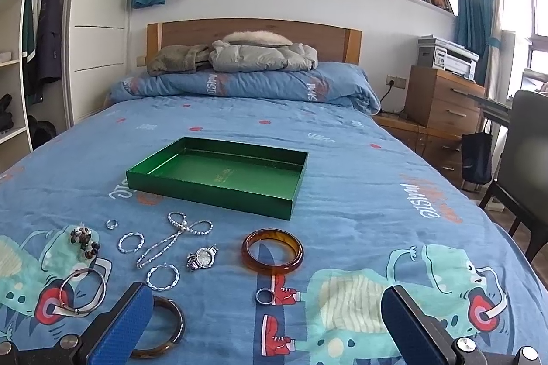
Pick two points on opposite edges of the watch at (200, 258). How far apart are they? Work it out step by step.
Physical size ≈ 3.5 cm
Edge pixels: (187, 260), (215, 256)
Size in pixels = √((215 − 187)² + (260 − 256)²) = 28 px
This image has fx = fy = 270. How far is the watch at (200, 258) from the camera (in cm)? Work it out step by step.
Depth = focal length × physical size ÷ size in pixels = 270 × 3.5 ÷ 28 = 33.8 cm
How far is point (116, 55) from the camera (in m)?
1.578
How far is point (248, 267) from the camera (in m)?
0.314
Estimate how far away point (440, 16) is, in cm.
142.4
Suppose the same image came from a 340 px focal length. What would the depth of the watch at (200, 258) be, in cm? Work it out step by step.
Depth = focal length × physical size ÷ size in pixels = 340 × 3.5 ÷ 28 = 42.5 cm
